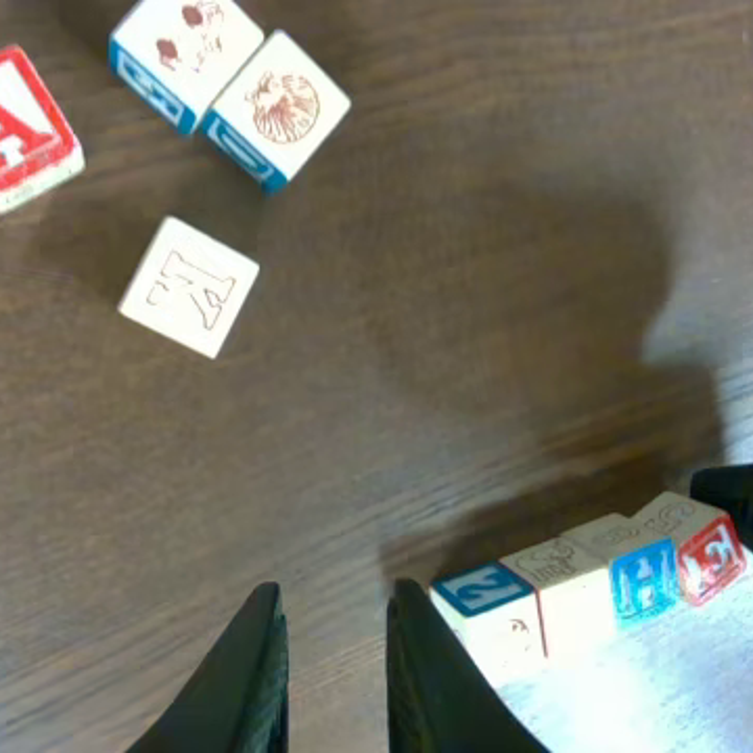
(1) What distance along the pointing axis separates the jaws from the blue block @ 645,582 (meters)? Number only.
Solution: 0.127
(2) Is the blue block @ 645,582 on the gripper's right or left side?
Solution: right
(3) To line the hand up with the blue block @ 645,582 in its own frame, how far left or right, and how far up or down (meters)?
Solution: right by 0.116, down by 0.112
